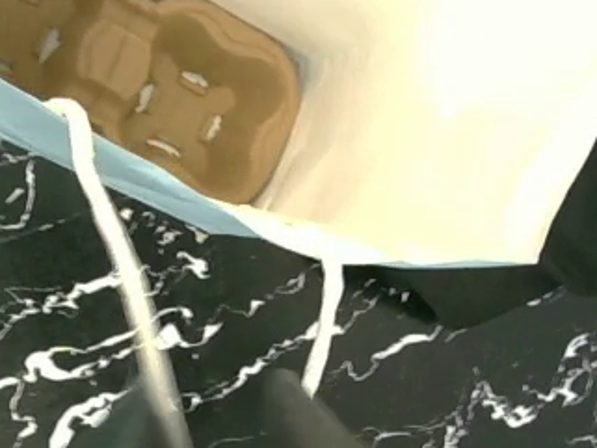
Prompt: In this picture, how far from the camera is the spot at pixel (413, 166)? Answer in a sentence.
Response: That's 301 mm.

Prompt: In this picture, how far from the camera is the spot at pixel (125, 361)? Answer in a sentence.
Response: That's 431 mm.

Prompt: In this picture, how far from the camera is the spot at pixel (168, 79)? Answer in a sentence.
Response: That's 437 mm.

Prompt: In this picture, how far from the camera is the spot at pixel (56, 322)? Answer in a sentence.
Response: That's 411 mm.

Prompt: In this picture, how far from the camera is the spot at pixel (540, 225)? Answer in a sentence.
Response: That's 220 mm.

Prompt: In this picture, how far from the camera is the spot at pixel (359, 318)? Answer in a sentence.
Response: That's 506 mm.

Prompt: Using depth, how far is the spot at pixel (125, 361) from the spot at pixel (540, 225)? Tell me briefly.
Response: Close to 286 mm.

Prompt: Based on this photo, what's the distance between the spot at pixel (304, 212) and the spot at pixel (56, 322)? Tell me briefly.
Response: About 162 mm apart.

